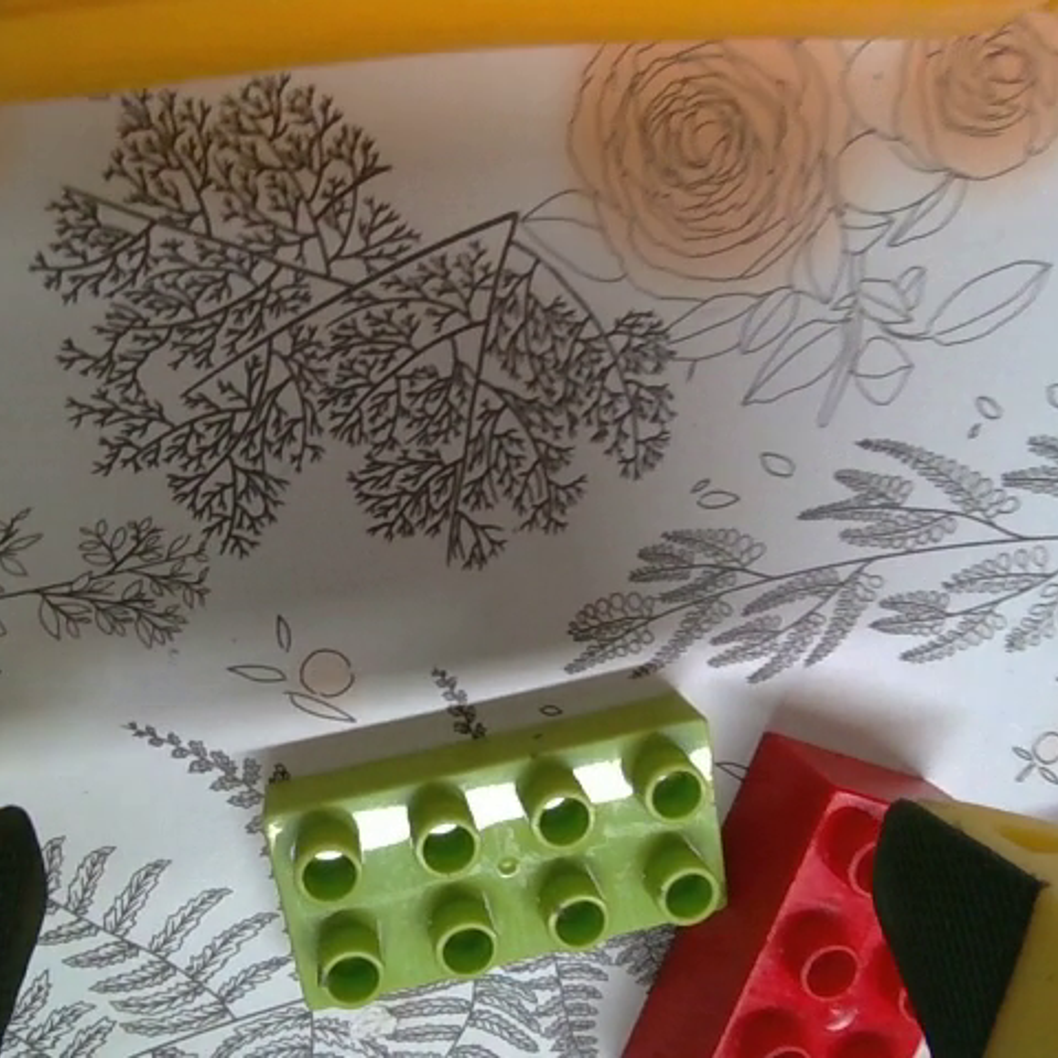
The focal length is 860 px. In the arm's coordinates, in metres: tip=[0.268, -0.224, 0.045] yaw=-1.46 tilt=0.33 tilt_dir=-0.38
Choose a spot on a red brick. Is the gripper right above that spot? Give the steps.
Red brick: pixel (783, 937)
Where the gripper would land: (420, 741)
Offset right in the picture ≈ 0.049 m
Offset up in the picture ≈ -0.028 m
Picture right, in the arm's axes = (cos(yaw), sin(yaw)) = (cos(-1.46), sin(-1.46)) = (0.111, -0.994)
Picture up, in the arm's axes = (-sin(yaw), cos(yaw)) = (0.994, 0.111)
Move = offset right × picture right + offset up × picture up = 0.049 × (0.111, -0.994) + (-0.028) × (0.994, 0.111) = (-0.022, -0.052) m
Goal = tip + move = (0.268, -0.224) + (-0.022, -0.052) = (0.246, -0.276) m
Length of the move = √((-0.022)² + (-0.052)²) = 0.056 m
Lined up (within 0.02 m)? 0.056 ≥ 0.02, so no
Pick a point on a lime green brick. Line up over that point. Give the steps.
Lime green brick: pixel (488, 847)
Where the gripper would land: (420, 741)
Offset right in the picture ≈ 0.009 m
Offset up in the picture ≈ -0.014 m
Picture right, in the arm's axes = (cos(yaw), sin(yaw)) = (cos(-1.46), sin(-1.46)) = (0.111, -0.994)
Picture up, in the arm's axes = (-sin(yaw), cos(yaw)) = (0.994, 0.111)
Move = offset right × picture right + offset up × picture up = 0.009 × (0.111, -0.994) + (-0.014) × (0.994, 0.111) = (-0.013, -0.010) m
Goal = tip + move = (0.268, -0.224) + (-0.013, -0.010) = (0.255, -0.234) m
Length of the move = √((-0.013)² + (-0.010)²) = 0.016 m
Already lined up (within 0.02 m)? 0.016 < 0.02, so yes
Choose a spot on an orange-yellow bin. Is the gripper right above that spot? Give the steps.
Orange-yellow bin: pixel (391, 34)
Where the gripper would land: (420, 741)
Offset right in the picture ≈ -0.003 m
Offset up in the picture ≈ 0.092 m
Picture right, in the arm's axes = (cos(yaw), sin(yaw)) = (cos(-1.46), sin(-1.46)) = (0.111, -0.994)
Picture up, in the arm's axes = (-sin(yaw), cos(yaw)) = (0.994, 0.111)
Move = offset right × picture right + offset up × picture up = -0.003 × (0.111, -0.994) + 0.092 × (0.994, 0.111) = (0.091, 0.013) m
Goal = tip + move = (0.268, -0.224) + (0.091, 0.013) = (0.359, -0.211) m
Length of the move = √(0.091² + 0.013²) = 0.092 m
Lined up (within 0.02 m)? 0.092 ≥ 0.02, so no
